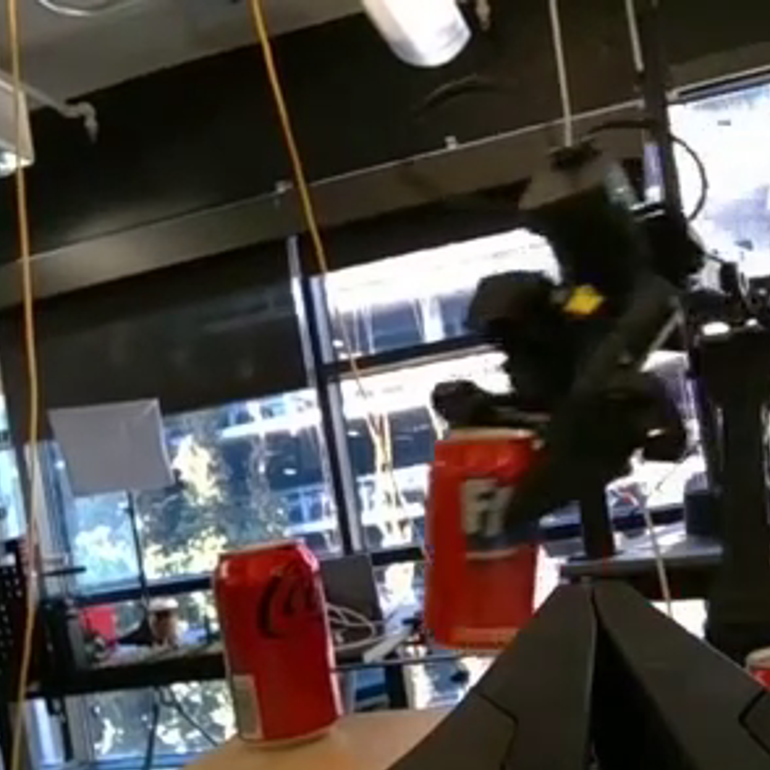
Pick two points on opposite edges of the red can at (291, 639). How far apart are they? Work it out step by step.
Actual size ≈ 6.1 cm
Endpoints: (226, 650), (327, 634)
Size in pixels = √((327 − 226)² + (650 − 634)²) = 102 px
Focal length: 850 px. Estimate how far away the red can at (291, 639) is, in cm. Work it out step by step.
Depth = focal length × actual size ÷ size in pixels = 850 × 6.1 ÷ 102 = 50.8 cm
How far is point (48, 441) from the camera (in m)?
3.530
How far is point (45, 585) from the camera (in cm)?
228.8
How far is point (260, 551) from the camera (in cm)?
50.8
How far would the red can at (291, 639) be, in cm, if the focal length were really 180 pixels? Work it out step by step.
Depth = focal length × actual size ÷ size in pixels = 180 × 6.1 ÷ 102 = 10.8 cm
